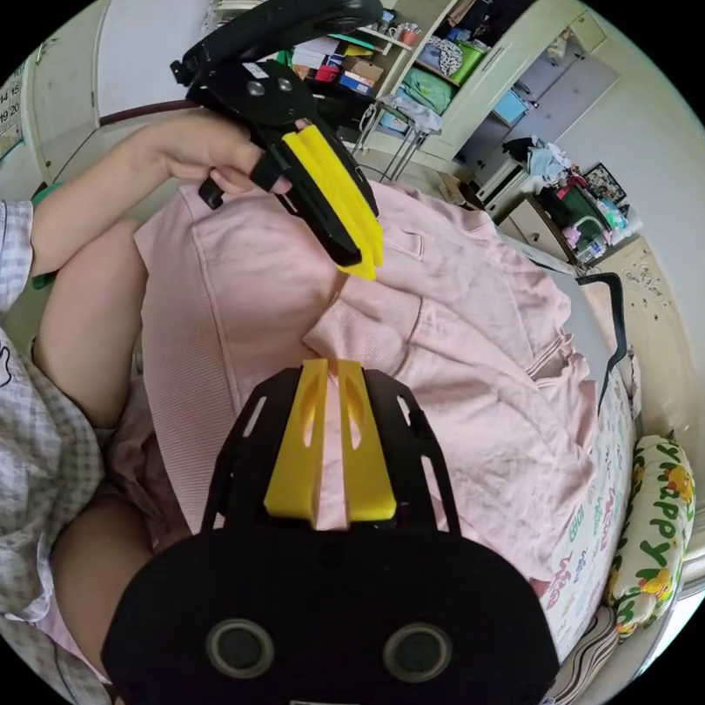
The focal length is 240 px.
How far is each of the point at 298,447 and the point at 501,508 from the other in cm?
23.7

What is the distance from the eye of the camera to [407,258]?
252 mm

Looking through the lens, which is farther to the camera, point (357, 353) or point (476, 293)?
point (476, 293)

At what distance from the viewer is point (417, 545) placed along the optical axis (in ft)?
0.14

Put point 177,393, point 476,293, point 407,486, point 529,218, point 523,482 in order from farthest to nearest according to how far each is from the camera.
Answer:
1. point 529,218
2. point 476,293
3. point 523,482
4. point 177,393
5. point 407,486

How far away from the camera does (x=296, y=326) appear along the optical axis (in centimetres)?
17.8

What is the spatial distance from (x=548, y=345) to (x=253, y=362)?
493 mm

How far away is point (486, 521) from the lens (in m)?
0.17

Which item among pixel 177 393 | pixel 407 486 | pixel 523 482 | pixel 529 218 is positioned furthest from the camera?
pixel 529 218

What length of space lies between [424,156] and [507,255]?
6.634 feet

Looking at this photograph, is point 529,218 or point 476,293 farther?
point 529,218

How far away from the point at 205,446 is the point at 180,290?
0.398ft

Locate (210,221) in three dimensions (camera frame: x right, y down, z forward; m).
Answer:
(-0.123, -0.118, 0.175)

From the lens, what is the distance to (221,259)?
0.17 metres

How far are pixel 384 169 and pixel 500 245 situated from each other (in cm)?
155.0

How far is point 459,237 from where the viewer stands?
340 mm

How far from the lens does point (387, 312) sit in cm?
20.1

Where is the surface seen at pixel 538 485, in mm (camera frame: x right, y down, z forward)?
(247, 168, 237)

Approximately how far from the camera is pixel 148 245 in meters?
0.17

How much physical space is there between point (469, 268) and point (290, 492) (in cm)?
36.1

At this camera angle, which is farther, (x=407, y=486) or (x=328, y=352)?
(x=328, y=352)

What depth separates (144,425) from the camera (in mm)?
322

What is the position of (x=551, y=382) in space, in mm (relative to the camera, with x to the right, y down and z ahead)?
(337, 46, 333)
